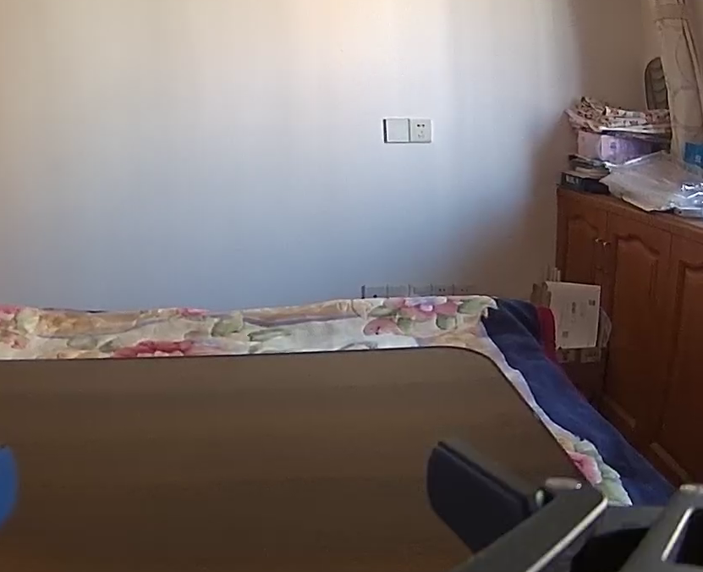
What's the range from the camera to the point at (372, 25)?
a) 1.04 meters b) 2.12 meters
b
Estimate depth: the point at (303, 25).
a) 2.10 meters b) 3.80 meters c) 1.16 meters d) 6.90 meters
a
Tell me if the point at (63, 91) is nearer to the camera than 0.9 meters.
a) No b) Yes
a
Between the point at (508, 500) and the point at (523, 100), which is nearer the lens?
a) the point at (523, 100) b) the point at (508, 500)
b
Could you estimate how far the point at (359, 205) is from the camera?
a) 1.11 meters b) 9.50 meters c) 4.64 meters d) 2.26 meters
d
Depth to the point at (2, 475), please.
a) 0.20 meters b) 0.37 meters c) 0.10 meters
c
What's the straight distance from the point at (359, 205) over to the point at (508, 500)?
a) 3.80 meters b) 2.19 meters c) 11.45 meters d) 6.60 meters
b
